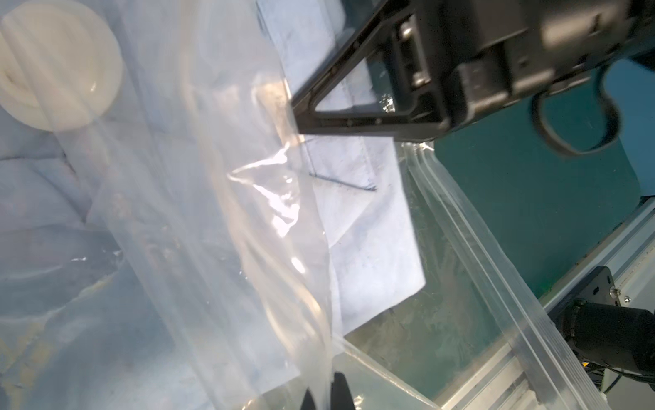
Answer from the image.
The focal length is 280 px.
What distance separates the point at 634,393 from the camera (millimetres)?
385 millimetres
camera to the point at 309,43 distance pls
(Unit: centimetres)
15.0 centimetres
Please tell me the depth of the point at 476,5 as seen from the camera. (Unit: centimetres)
10.5 centimetres
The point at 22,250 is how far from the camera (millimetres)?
134 millimetres
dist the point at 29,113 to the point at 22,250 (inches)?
2.4 inches
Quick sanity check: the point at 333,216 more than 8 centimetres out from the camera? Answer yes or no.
yes
